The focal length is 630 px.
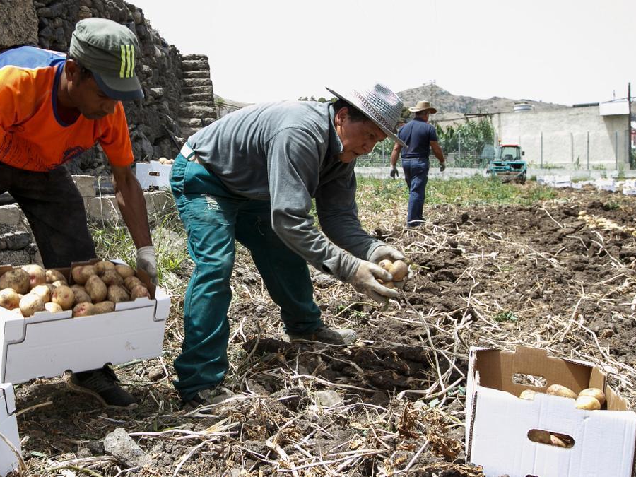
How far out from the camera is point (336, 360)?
3464 mm

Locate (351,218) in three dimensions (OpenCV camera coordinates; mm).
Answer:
(185, -110, 3495)

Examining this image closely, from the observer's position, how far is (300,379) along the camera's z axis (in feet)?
10.7

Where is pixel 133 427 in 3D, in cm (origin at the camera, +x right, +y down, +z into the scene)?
(-82, 84, 278)

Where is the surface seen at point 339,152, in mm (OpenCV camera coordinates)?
(103, -414, 3029)

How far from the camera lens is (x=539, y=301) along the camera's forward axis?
4.71 m

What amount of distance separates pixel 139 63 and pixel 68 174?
626cm

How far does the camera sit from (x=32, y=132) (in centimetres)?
270

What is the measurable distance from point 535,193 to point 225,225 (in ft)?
37.5

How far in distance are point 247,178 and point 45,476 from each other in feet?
5.13

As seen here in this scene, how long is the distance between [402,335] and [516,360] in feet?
3.79

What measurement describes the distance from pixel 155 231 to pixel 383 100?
3186 millimetres

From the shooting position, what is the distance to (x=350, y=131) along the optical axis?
298cm

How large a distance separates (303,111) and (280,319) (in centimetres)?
170

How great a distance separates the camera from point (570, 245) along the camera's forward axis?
6377 millimetres

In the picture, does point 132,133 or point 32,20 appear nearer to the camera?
point 32,20

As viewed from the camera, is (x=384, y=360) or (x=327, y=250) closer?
(x=327, y=250)

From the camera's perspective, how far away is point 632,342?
12.3ft

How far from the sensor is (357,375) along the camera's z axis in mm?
3324

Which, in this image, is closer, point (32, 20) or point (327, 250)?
point (327, 250)

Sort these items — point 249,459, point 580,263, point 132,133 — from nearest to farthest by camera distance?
1. point 249,459
2. point 580,263
3. point 132,133

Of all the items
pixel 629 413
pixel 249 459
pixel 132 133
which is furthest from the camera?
pixel 132 133

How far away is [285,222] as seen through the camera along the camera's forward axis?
2772 millimetres
